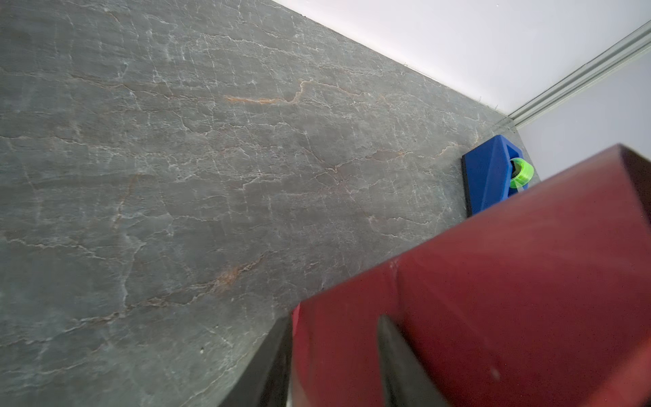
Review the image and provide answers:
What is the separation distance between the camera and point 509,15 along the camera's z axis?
42.1 cm

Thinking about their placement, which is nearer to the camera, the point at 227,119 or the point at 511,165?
the point at 227,119

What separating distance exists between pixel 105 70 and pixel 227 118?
0.099 meters

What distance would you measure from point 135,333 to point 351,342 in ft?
0.456

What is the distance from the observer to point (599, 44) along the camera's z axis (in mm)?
498

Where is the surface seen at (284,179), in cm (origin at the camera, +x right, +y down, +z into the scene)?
(-4.5, -2.0, 23.5)

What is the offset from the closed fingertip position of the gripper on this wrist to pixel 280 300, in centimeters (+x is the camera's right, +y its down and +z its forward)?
(-4.0, 2.7, 9.6)

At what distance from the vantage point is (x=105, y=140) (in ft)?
0.577

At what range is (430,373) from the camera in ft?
0.231

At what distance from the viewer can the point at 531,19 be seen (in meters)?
0.433

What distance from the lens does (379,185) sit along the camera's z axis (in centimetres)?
29.4

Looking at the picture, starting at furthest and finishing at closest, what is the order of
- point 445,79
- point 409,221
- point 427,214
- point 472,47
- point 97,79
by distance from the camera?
point 445,79, point 472,47, point 427,214, point 409,221, point 97,79

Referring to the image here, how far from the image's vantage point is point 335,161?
27.4cm

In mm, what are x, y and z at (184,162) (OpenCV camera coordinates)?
(-124, -30, 196)

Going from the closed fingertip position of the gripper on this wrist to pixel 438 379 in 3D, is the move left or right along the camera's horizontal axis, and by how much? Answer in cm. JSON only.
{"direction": "right", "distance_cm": 3.3}

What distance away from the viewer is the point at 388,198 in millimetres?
292

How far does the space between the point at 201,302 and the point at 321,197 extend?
0.448 ft

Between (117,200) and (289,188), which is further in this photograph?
(289,188)

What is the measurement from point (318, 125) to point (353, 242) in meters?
0.140

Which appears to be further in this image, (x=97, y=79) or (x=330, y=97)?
(x=330, y=97)

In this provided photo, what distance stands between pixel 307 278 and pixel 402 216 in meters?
0.149

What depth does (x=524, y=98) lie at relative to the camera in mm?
614

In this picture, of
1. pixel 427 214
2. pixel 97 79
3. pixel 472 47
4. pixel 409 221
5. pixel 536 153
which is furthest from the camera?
pixel 536 153

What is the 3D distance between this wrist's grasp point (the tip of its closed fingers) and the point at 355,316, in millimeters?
25

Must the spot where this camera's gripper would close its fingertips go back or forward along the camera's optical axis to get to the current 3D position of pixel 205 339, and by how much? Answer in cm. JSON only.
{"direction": "forward", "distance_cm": 6.5}

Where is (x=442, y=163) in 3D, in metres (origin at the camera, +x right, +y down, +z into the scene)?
(0.188, -0.058, 0.381)

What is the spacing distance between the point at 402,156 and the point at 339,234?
0.165m
